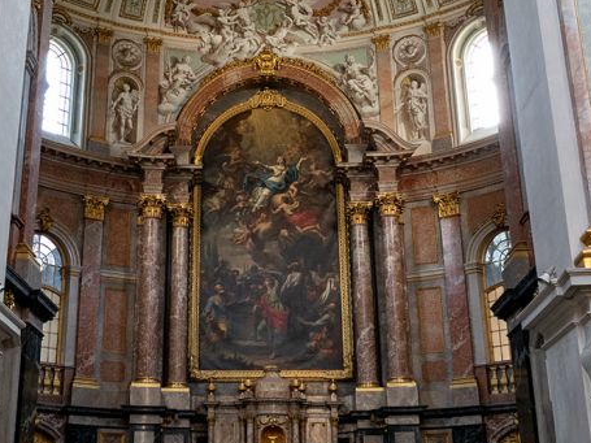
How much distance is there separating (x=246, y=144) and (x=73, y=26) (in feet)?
16.2

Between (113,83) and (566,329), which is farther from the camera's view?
(113,83)

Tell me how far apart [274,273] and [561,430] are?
13.5 meters

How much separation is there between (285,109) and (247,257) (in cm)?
370

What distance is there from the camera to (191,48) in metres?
23.3

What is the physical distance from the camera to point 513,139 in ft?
46.8

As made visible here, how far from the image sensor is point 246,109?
75.4ft

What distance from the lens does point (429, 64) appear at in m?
22.9

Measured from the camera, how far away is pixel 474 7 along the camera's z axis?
72.5 feet

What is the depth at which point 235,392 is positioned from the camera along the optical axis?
2092 cm

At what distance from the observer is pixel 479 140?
21510 mm

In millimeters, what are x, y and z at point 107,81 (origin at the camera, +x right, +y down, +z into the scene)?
(-4462, -3321, 22393)

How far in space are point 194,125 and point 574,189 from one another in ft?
47.5

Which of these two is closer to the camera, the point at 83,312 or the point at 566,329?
the point at 566,329

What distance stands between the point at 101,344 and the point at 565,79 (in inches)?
547

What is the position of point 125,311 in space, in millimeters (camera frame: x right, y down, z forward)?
(-3816, 2000, 21454)

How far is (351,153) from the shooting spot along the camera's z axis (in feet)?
73.8

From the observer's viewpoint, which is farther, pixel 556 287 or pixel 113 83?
pixel 113 83

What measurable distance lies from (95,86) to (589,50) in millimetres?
14897

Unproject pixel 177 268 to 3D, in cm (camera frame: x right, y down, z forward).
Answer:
(-267, 105, 2164)

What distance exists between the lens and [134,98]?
22.7 metres
